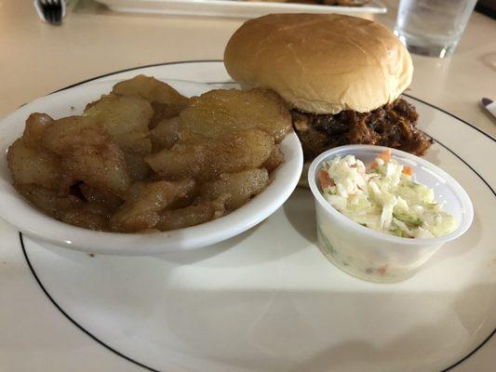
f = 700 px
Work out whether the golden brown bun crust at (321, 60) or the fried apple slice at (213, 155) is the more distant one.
Looking at the golden brown bun crust at (321, 60) and the fried apple slice at (213, 155), the one further back is the golden brown bun crust.

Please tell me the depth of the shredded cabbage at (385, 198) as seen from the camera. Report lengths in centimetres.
The depth of the shredded cabbage at (385, 198) is 32.2 centimeters.

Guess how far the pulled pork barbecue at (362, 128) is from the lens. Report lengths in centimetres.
The distance from the camera to the pulled pork barbecue at (362, 128) is 36.9 centimeters.

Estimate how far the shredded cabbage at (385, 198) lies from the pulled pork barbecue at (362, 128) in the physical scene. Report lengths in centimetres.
The actual distance between the pulled pork barbecue at (362, 128) and the shredded cabbage at (385, 198) is close to 5.9 centimeters.

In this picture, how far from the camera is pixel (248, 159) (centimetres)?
The distance between the lens and pixel (248, 159) is 30.7 centimeters.

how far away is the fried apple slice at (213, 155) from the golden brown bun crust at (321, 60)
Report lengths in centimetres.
The vector from the golden brown bun crust at (321, 60) to the fried apple slice at (213, 155) has a length of 8.9 centimeters.

